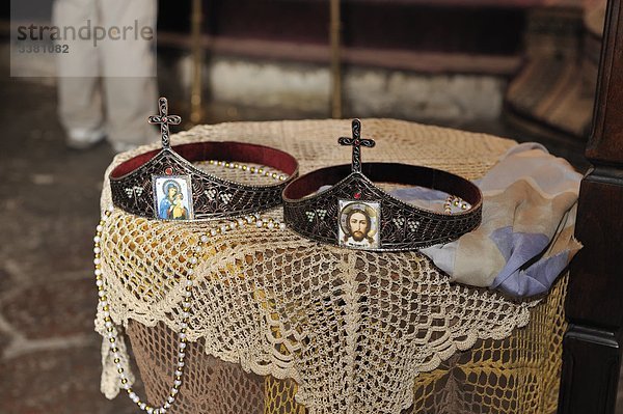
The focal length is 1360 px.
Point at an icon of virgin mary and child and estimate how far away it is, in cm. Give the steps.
Pixel: (173, 200)
Opposite edges: (170, 178), (175, 219)
Span in pixels = √((175 − 170)² + (219 − 178)²) = 41 px
Physical span ≈ 4.2 cm
Depth = focal length × physical span ÷ span in pixels = 1360 × 4.2 ÷ 41 = 139.3 cm
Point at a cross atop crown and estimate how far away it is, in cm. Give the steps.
Pixel: (356, 144)
Opposite edges: (355, 118), (357, 171)
Span in pixels = √((357 − 355)² + (171 − 118)²) = 53 px
Physical span ≈ 5.1 cm
Depth = focal length × physical span ÷ span in pixels = 1360 × 5.1 ÷ 53 = 130.9 cm
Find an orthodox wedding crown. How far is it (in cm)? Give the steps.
Pixel: (375, 207)
Opposite edges: (283, 198), (481, 211)
Span in pixels = √((481 − 283)² + (211 − 198)²) = 198 px
Physical span ≈ 19.1 cm
Depth = focal length × physical span ÷ span in pixels = 1360 × 19.1 ÷ 198 = 131.2 cm
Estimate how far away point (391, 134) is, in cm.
173.8
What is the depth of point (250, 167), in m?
1.587
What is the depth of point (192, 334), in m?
1.341
